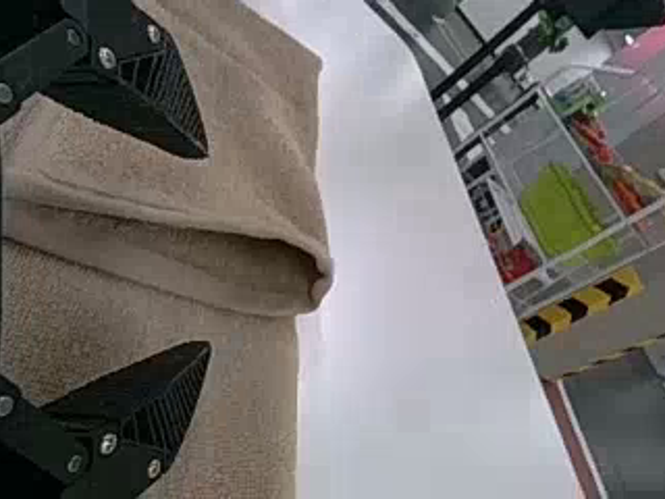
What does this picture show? A black two-fingered gripper is positioned over a folded piece of tan fabric on a white surface.
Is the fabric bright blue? No, it's tan.
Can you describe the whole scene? Two black, ridged gripper fingers reach in from the left over a brown cloth with a raised fold, which lies on a smooth white surface. Beyond the edge of that surface is a white-framed rack or cart holding colourful items, including something bright green. Yellow and black striped marking is visible below it.
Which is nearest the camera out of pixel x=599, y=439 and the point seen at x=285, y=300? point seen at x=285, y=300
